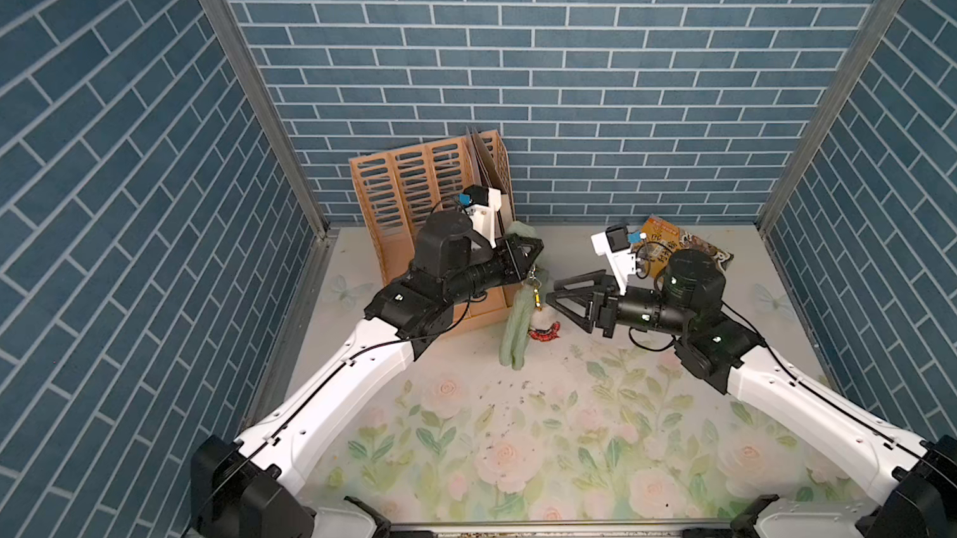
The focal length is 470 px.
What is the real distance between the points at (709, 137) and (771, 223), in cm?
35.4
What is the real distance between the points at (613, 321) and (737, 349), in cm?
15.4
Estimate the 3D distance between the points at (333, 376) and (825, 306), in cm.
102.6
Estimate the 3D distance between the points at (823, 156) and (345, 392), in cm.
108.7
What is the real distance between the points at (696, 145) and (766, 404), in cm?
71.9
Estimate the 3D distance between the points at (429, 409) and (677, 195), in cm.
79.1
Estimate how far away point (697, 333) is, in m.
0.607
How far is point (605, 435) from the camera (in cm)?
88.4
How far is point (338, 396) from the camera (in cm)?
45.8
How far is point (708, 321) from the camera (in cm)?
59.5
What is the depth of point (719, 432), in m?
0.888
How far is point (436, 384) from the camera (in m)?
0.943
